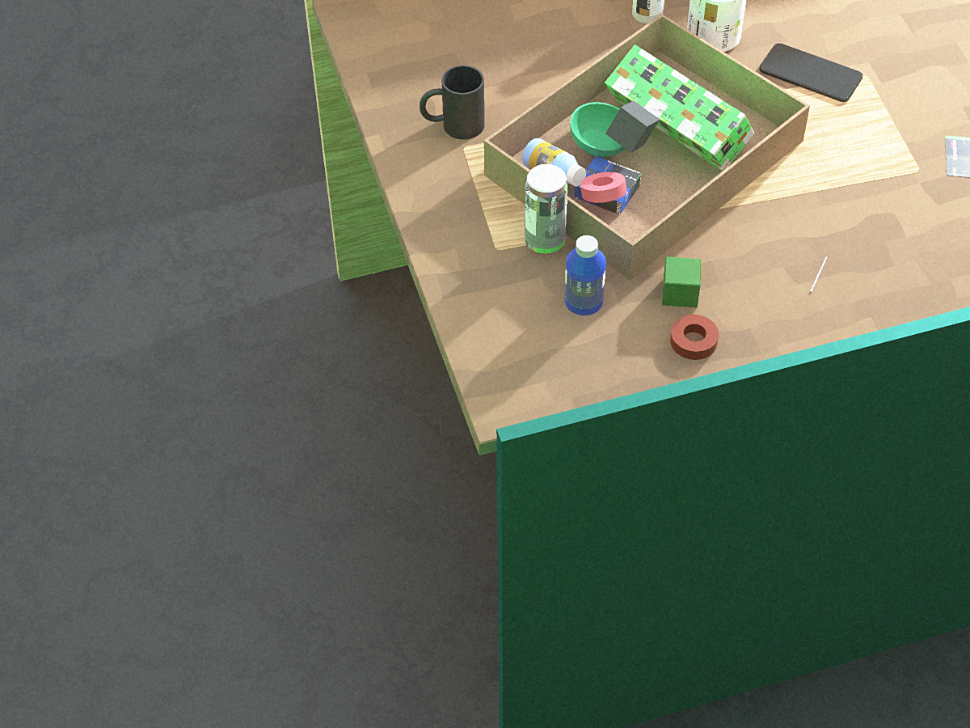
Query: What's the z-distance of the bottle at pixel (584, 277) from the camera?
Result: 2.35m
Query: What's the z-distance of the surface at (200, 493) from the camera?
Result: 3.10m
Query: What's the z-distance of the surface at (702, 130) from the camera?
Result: 2.53m
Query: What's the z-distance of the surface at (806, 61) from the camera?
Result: 2.72m
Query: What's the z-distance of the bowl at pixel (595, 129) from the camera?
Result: 2.61m
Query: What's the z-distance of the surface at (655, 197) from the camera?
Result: 2.55m
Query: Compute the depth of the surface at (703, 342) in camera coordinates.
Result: 2.35m
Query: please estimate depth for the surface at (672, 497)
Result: 2.27m
